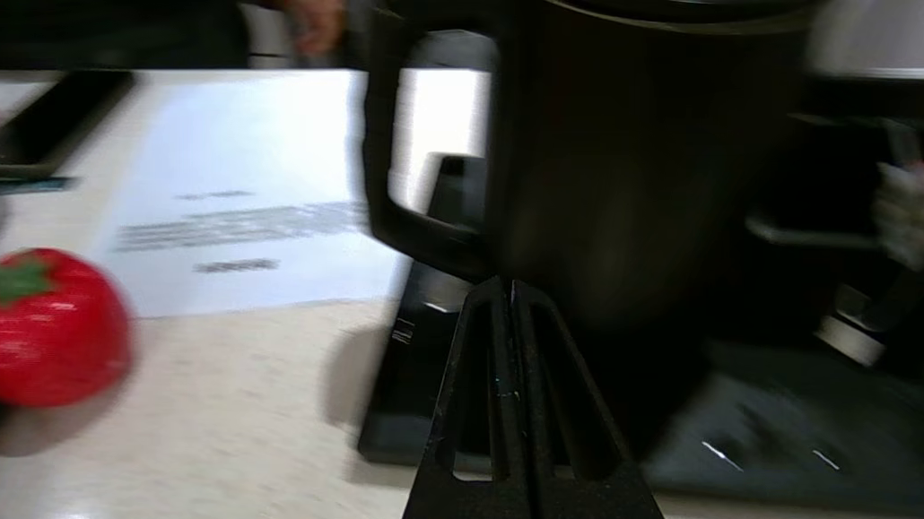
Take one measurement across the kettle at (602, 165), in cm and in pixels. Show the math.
Physical span ≈ 16.1 cm
Edges: (364, 165), (765, 165)
Apparent span = 765 - 364 = 401 px
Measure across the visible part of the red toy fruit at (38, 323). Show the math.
Physical span ≈ 7.5 cm
Edges: (3, 258), (80, 400)
Apparent span = √((80 - 3)² + (400 - 258)²) = 162 px
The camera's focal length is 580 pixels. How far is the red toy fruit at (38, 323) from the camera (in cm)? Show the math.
Depth = focal length · physical span / apparent span = 580 · 7.5 / 162 = 26.9 cm
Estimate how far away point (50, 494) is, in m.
0.274
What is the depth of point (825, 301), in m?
0.304
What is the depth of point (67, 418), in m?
0.300
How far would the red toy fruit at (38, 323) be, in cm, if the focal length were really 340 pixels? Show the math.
Depth = focal length · physical span / apparent span = 340 · 7.5 / 162 = 15.7 cm
